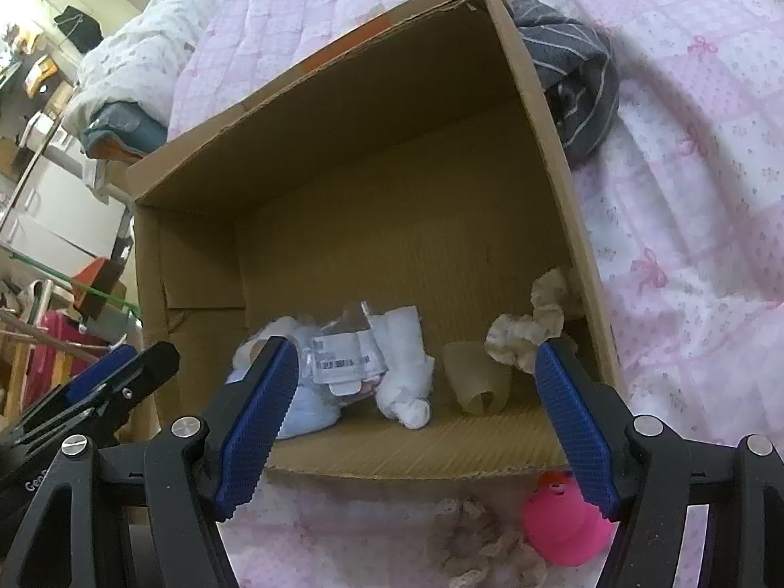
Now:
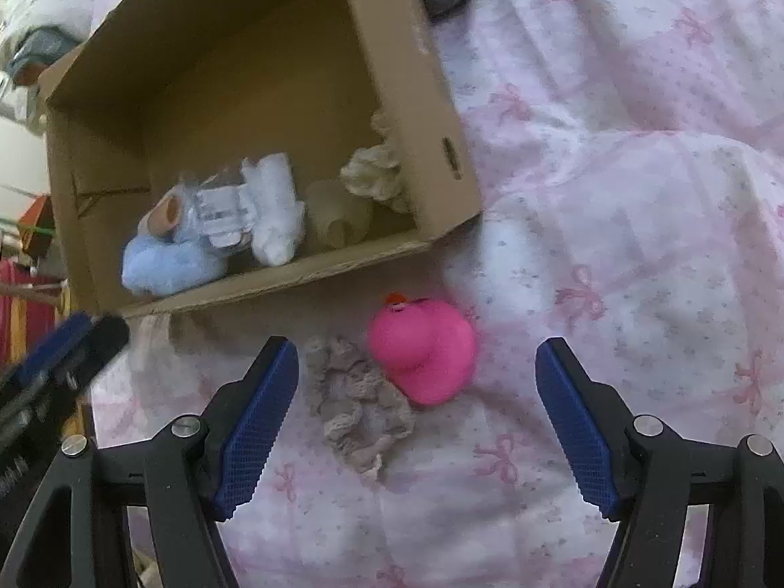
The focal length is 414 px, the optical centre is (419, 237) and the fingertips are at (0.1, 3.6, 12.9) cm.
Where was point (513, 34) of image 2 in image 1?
[647, 193]
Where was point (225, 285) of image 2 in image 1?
[348, 444]
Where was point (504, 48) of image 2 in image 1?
[638, 208]
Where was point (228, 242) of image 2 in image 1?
[347, 391]
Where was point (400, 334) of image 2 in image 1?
[557, 512]
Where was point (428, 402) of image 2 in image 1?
[565, 564]
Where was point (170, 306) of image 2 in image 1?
[288, 463]
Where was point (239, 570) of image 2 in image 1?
out of view
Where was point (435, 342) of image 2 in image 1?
[587, 516]
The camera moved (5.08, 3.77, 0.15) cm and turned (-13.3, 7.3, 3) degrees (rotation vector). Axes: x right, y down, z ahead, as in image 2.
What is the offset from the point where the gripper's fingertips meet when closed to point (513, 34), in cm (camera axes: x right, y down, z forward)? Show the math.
Same point in image 1: (647, 193)
Lens distortion: too large to triangulate
Depth by eye ≈ 22.8 cm
Right of the camera ≈ 5.8 cm
Down from the camera ≈ -12.5 cm
From the fingertips = (right, down, depth) - fingertips = (5.8, -12.5, 22.8) - (0.1, 3.6, 12.9) = (5.7, -16.1, 9.9) cm
If I closed now, would that point be between the fingertips? no
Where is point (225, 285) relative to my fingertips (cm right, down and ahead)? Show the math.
Same point in image 1: (348, 444)
Lens distortion: too large to triangulate
Depth by eye ≈ 19.7 cm
Right of the camera ≈ -10.1 cm
Down from the camera ≈ 2.5 cm
From the fingertips = (right, down, depth) - fingertips = (-10.1, 2.5, 19.7) - (0.1, 3.6, 12.9) = (-10.2, -1.1, 6.8) cm
If I closed now, would that point be between the fingertips? no
